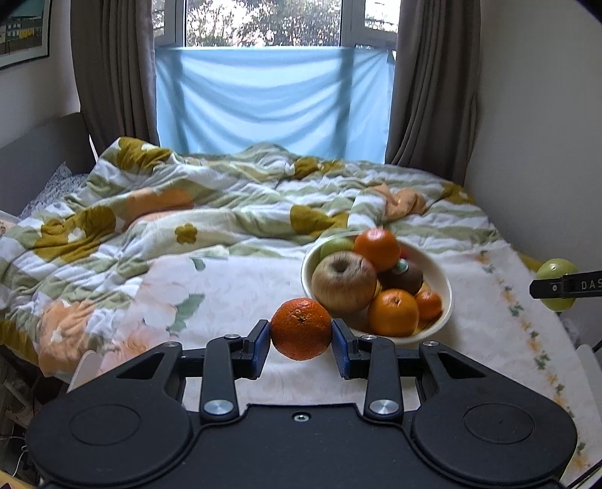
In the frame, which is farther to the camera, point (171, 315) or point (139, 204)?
point (139, 204)

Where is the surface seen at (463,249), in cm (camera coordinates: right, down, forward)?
(48.3, -4.0, 73.8)

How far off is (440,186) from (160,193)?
3.551 feet

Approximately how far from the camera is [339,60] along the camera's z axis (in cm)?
116.8

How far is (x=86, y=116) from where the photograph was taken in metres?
1.040

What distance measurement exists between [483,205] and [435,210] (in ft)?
1.458

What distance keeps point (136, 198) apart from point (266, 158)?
1.921ft

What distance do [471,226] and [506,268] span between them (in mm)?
497

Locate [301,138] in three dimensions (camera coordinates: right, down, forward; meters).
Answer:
(0.000, -0.681, 1.433)

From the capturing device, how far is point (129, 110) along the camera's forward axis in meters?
1.089

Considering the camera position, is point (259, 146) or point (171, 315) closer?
point (171, 315)

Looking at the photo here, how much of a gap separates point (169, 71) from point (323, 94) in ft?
2.814

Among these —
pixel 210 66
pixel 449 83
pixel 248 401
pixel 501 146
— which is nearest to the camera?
pixel 248 401

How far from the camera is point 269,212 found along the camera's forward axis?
78.9cm

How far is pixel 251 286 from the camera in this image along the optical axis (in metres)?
0.365

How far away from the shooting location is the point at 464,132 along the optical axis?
1.142m

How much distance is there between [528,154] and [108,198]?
5.137ft

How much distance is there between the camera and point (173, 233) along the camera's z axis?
70.8cm

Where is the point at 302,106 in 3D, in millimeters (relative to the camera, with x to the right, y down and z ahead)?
(8, -830, 1327)

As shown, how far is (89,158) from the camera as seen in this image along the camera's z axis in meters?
1.157

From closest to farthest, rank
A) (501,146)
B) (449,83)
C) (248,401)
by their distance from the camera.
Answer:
(248,401), (501,146), (449,83)

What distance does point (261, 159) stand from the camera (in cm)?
115.4

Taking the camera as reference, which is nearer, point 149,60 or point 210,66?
point 149,60
